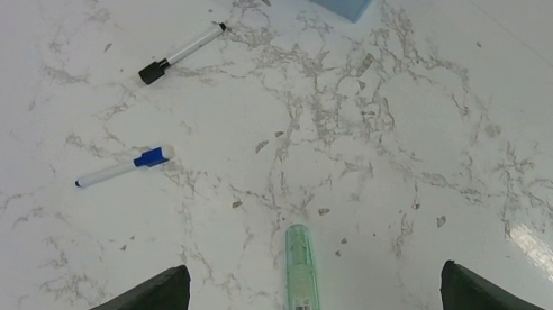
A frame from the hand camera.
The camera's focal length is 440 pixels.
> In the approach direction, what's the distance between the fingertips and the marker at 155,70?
33.3 cm
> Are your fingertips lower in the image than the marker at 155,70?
yes
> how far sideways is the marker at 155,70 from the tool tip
left 16.8 cm
